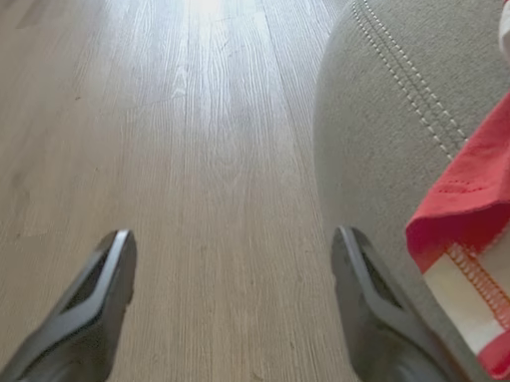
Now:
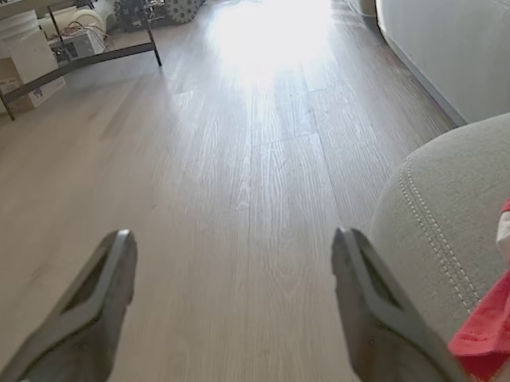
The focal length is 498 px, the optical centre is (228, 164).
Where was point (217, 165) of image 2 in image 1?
[149, 48]
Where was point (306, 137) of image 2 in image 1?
[249, 14]
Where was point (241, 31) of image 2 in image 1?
out of view
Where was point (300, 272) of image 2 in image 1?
[240, 157]
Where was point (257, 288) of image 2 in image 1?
[193, 176]
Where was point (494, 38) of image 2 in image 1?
out of view
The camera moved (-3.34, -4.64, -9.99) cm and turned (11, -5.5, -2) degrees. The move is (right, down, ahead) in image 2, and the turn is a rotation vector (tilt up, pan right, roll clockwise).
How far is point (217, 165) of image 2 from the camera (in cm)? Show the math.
Same point in image 1: (149, 48)
Lens distortion: small
Corrected for the turn = (149, 48) rotated by (-11, 5.5, 2) degrees = (201, 145)
Parallax in y = 145 − 165 = -20 px
Pixels from centre = 145 − 164 = -19 px
Depth = (focal length × move down − pixels from centre × move ahead) / parallax = (498 × (-4.64) − (-19) × (-9.99)) / (-20) = (-2310.72 − 189.81) / (-20) = -2500.53 / (-20) = 125.0 cm
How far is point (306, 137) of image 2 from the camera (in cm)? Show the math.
Same point in image 1: (249, 14)
Lens distortion: small
Corrected for the turn = (249, 14) rotated by (-11, 5.5, 2) degrees = (299, 115)
Parallax in y = 115 − 137 = -22 px
Pixels from centre = 115 − 164 = -49 px
Depth = (focal length × move down − pixels from centre × move ahead) / parallax = (498 × (-4.64) − (-49) × (-9.99)) / (-22) = (-2310.72 − 489.51) / (-22) = -2800.23 / (-22) = 127.3 cm
